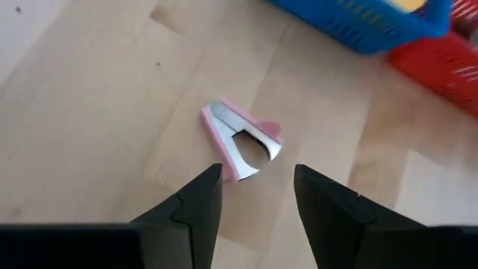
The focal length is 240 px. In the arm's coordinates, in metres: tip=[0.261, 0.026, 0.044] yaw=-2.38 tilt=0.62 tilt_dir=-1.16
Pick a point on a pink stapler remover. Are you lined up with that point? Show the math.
Pink stapler remover: pixel (240, 140)
Going straight down, the gripper lands at: (233, 180)
Offset right in the picture: about 0.005 m
Offset up in the picture: about 0.028 m
Picture right, in the arm's axes = (cos(yaw), sin(yaw)) = (cos(-2.38), sin(-2.38)) = (-0.724, -0.690)
Picture up, in the arm's axes = (-sin(yaw), cos(yaw)) = (0.690, -0.724)
Move = offset right * picture right + offset up * picture up = 0.005 * (-0.724, -0.690) + 0.028 * (0.690, -0.724) = (0.016, -0.024) m
New position = tip + move = (0.261, 0.026) + (0.016, -0.024) = (0.277, 0.002) m
Length of the move = sqrt(0.016^2 + (-0.024)^2) = 0.029 m
Lined up (within 0.02 m)? 0.029 >= 0.02, so no
